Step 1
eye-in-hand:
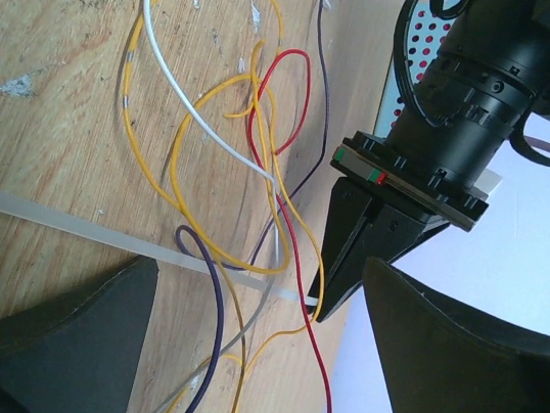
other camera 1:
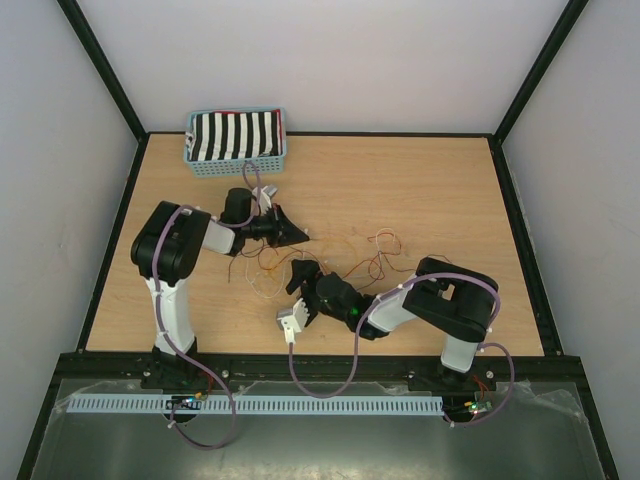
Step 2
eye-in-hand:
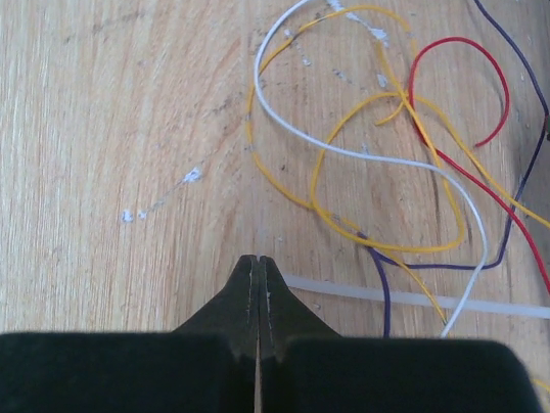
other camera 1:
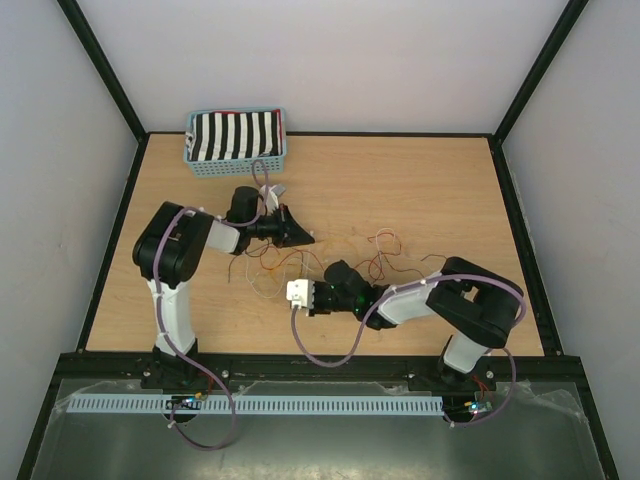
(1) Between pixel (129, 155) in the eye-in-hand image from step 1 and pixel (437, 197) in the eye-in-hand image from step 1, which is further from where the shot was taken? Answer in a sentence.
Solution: That would be pixel (437, 197) in the eye-in-hand image from step 1.
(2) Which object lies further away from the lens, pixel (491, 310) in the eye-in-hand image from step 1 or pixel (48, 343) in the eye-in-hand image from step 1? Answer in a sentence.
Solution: Pixel (491, 310) in the eye-in-hand image from step 1 lies farther out.
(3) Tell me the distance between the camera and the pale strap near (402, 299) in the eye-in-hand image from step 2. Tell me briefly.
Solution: Depth: 18.9 cm.
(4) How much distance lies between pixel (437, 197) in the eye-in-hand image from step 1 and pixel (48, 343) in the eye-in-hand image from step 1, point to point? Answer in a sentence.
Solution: That's roughly 17.6 cm.
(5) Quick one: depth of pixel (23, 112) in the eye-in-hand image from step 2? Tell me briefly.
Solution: 14.3 cm, roughly.
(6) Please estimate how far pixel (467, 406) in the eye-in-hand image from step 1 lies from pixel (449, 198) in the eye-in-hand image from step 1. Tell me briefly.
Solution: Just about 14.4 cm.
